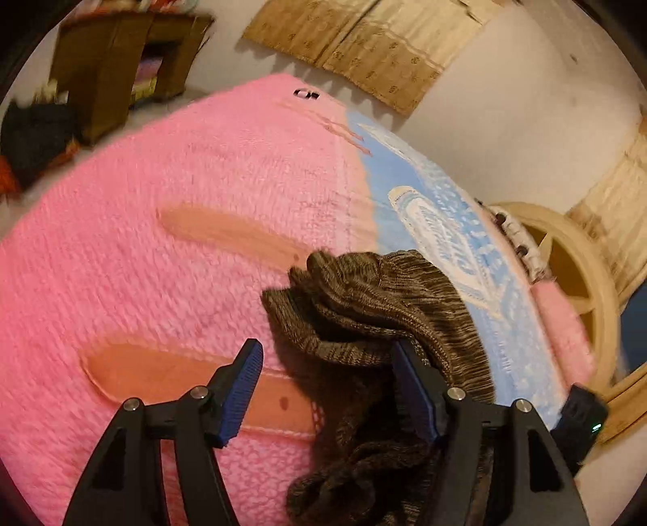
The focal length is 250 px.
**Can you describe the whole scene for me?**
A two-fingered black gripper with blue pads is positioned over a bed covered in a fuzzy pink cover with a printed design, and a crumpled brown knit item lies between its fingers. Behind the bed are pale walls, tan patterned curtains and a wooden desk. The view is tilted and curved, as if through a wide-angle lens.

**Depth reading at the garment at x=384, y=308?**
0.131m

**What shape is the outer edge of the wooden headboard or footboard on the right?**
Rounded, like a wheel

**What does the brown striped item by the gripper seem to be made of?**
It seems to be made of a soft knitted fabric.

